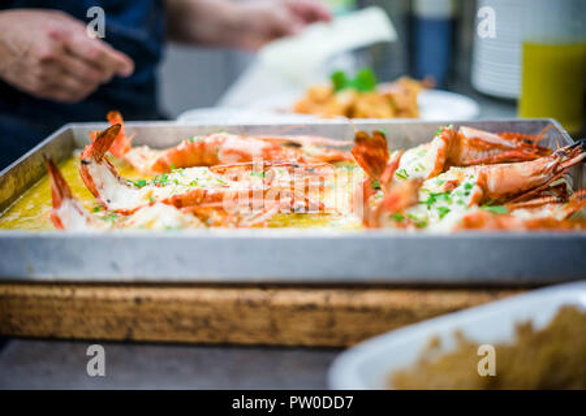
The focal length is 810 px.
Taking the white ceramic dish at <238, 116> as the closer one, how much farther is the parsley garnish at <354, 82>? Tell me briefly.
15.0 centimeters, approximately.

50 centimeters — is the white plate at <425, 100> closer than that to the camera?
no

In terms of depth, which comes first from the camera: the cooked prawn at <223, 151> or the food on plate at <363, 98>? Tell me briefly.
Going with the cooked prawn.

depth of the surface at <69, 115>
Tell me briefly.
Looks like 87.4 centimeters.

Report the depth value at the surface at <4, 55>. Tell me briefly.
74.6 centimeters, roughly.

Can you tell how far the surface at <281, 281> is from the camera? Tell me briefly.
Maybe 55.0 centimeters.

camera to the surface at <429, 160> distance pls
Tell me briefly.
About 65.7 centimeters.

